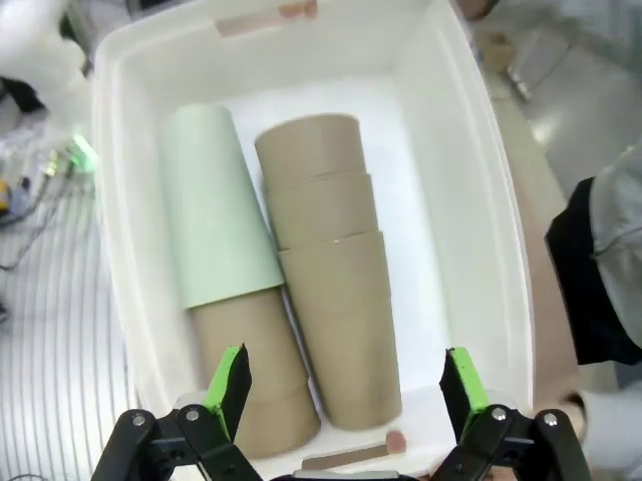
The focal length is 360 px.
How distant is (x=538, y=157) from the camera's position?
1753 millimetres

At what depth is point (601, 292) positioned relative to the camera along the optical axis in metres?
0.49

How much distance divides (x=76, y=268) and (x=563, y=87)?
3.01 metres

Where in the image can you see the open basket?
[471, 180]

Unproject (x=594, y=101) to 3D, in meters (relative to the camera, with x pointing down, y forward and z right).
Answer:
(-1.202, 2.080, 2.145)

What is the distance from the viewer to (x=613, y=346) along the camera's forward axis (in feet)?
1.59

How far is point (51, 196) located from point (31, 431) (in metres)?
0.47

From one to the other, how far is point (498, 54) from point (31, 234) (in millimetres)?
2434

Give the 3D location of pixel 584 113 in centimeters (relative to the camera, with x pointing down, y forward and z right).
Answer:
(-102.4, 199.2, 191.0)

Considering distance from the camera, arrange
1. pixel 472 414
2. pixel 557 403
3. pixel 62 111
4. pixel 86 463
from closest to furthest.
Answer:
pixel 472 414
pixel 557 403
pixel 86 463
pixel 62 111

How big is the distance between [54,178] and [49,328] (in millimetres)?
305

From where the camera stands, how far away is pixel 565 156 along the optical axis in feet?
5.87

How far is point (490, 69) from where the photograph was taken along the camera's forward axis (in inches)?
76.73

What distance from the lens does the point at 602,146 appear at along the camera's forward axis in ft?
6.19

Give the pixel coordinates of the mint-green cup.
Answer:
(213,214)

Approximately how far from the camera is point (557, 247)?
0.64 meters

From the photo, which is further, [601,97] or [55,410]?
[601,97]

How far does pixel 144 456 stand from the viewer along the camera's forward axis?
8.1 cm

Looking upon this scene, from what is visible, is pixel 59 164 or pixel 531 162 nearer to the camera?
pixel 59 164
